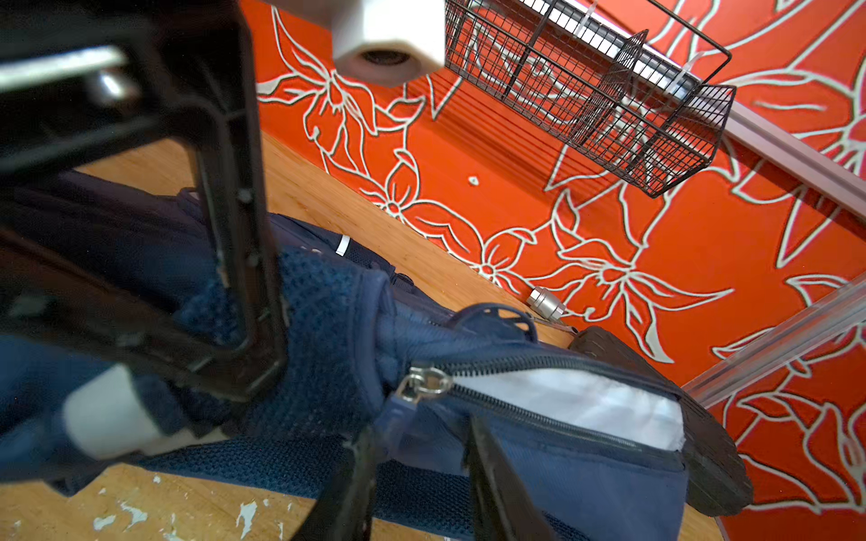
claw tip to the bag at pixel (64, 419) distance (m): 0.08
